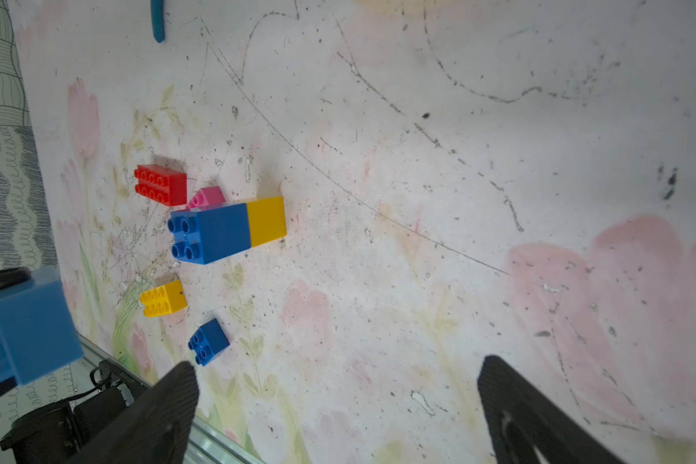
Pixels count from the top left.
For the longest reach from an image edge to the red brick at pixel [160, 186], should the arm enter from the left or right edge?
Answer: Right
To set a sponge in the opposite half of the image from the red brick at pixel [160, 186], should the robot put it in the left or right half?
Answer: Right
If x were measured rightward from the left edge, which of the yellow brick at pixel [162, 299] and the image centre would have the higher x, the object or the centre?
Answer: The centre
